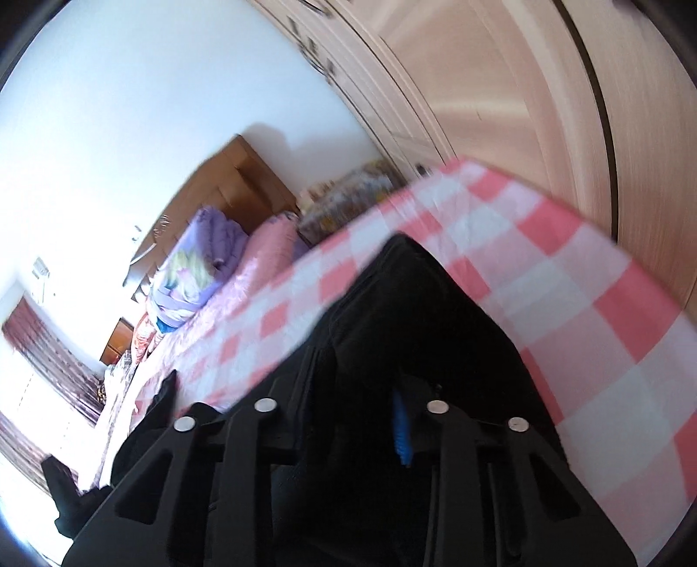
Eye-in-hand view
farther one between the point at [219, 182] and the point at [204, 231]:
the point at [219, 182]
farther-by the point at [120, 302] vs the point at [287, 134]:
0.67 m
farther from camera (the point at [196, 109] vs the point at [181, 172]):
the point at [181, 172]
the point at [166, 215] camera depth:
1.56 m
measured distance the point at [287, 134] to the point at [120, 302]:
2.42 m
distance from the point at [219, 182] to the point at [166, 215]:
0.55 m
